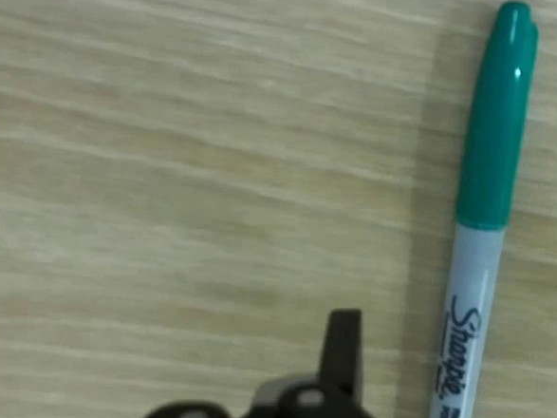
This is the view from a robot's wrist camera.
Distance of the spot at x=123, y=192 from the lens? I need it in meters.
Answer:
roughly 0.173 meters
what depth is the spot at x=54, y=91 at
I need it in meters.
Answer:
roughly 0.168 meters
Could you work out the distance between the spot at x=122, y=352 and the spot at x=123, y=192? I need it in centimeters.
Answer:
roughly 4.2 centimeters
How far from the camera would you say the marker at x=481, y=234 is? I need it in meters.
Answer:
roughly 0.158 meters
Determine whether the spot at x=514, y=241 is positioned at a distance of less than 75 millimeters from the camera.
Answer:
nope
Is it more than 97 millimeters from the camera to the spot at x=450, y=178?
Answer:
yep
